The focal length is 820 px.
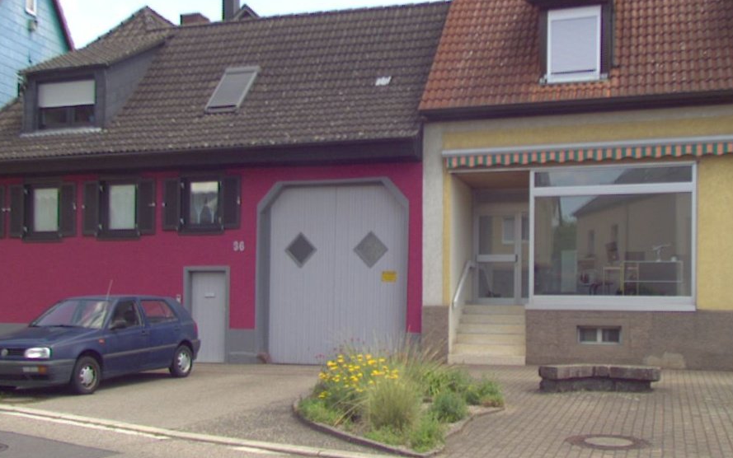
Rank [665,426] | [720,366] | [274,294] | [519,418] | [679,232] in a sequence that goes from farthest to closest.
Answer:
[679,232]
[274,294]
[720,366]
[519,418]
[665,426]

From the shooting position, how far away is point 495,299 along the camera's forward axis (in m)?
17.6

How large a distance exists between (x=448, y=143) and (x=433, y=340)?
3706 mm

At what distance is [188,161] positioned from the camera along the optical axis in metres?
17.2

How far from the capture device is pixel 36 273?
19.0 m

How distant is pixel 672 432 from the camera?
8.07m

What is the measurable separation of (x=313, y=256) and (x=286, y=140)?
7.70ft

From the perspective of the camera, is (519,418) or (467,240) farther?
(467,240)

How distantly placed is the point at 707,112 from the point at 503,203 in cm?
604

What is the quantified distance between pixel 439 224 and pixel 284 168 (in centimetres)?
349

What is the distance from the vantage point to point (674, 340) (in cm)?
1422

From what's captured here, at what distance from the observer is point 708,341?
46.0 feet

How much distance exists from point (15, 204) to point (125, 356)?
828 centimetres

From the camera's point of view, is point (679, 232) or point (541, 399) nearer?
point (541, 399)

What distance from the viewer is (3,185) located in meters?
19.5

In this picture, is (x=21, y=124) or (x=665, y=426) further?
(x=21, y=124)

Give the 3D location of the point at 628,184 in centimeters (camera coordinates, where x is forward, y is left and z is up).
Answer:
(1483, -472, 76)

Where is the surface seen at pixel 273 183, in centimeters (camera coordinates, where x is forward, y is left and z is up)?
(1723, 193, 91)

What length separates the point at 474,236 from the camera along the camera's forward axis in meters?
17.9

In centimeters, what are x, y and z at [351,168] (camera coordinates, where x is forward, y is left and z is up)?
(1665, 29, 117)

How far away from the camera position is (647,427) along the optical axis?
8.50 meters

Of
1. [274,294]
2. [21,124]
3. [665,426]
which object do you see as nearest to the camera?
[665,426]

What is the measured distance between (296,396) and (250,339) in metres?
5.53
